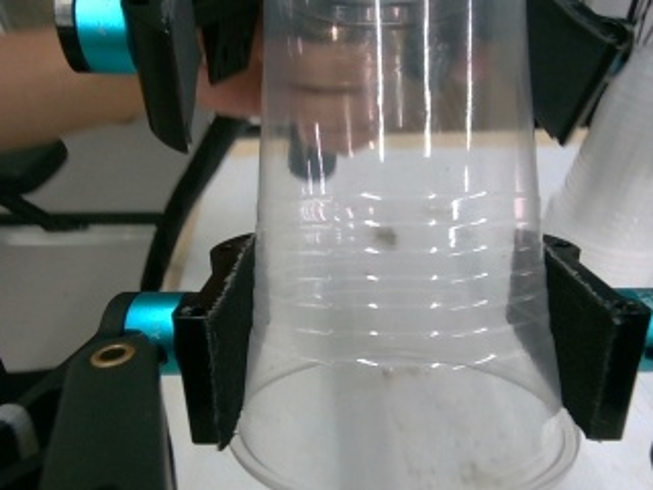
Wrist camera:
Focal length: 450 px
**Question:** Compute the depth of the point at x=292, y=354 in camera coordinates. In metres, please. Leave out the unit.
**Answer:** 0.068

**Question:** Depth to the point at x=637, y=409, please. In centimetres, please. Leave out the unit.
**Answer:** 25.1

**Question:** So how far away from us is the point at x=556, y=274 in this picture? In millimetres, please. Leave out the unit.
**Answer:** 76

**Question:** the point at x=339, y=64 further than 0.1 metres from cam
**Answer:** no

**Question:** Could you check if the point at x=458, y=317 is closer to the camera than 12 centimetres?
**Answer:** yes

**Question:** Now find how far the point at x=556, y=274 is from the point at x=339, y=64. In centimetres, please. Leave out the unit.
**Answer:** 5.1

